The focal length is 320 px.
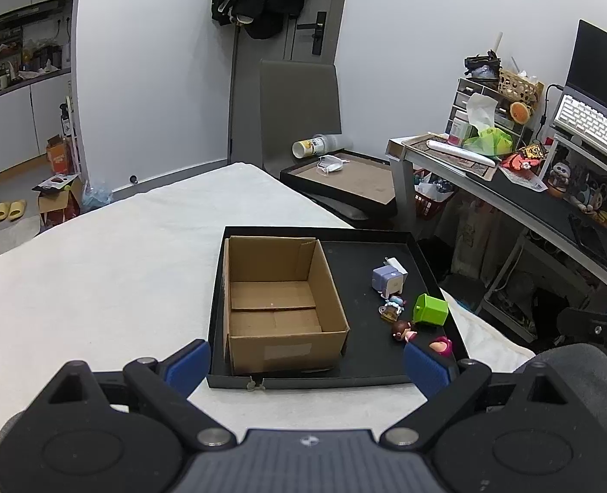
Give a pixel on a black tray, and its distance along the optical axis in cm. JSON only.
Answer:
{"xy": [364, 367], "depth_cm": 47.0}

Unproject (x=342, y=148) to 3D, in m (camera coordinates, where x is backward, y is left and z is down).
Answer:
(-1.285, -0.158, -0.406)

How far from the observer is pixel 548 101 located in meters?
0.658

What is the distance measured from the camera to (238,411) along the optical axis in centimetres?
38.6

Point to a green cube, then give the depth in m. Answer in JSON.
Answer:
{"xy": [430, 310], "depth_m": 0.521}

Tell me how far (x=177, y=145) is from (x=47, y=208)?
33.49 inches

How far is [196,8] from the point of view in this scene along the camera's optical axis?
4.380 ft

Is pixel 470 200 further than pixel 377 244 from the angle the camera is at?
Yes

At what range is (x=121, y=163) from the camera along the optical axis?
1.565 m

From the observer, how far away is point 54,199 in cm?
130.4

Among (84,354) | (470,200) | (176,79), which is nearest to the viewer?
(84,354)

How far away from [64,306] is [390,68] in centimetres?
124.6

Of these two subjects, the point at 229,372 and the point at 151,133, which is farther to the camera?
the point at 151,133

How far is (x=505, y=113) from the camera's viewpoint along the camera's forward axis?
698mm

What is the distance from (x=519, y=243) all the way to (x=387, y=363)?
586 millimetres

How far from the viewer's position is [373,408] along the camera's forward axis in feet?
1.348

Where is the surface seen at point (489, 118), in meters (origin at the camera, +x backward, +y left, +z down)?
(-0.692, -0.482, -0.345)

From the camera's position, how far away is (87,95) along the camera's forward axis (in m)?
1.225

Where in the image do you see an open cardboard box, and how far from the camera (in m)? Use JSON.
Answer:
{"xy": [282, 302], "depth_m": 0.544}

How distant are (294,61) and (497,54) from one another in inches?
28.56
